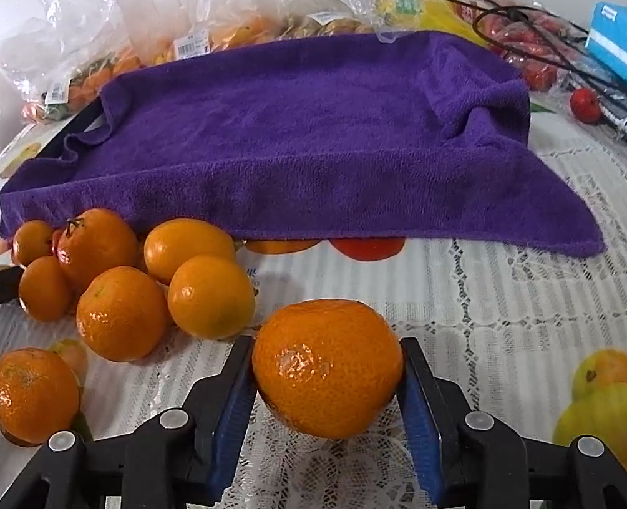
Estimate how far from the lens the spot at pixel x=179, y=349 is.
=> Around 15.3 centimetres
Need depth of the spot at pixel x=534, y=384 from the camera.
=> Around 11.7 centimetres
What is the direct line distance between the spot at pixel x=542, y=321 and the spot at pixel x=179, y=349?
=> Around 15.1 centimetres
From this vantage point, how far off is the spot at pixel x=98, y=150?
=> Around 29.4 centimetres
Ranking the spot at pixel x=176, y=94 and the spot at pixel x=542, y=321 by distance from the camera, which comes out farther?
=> The spot at pixel x=176, y=94
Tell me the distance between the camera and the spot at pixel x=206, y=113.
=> Around 29.7 centimetres
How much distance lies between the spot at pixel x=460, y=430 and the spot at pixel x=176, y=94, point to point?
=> Around 37.2 centimetres
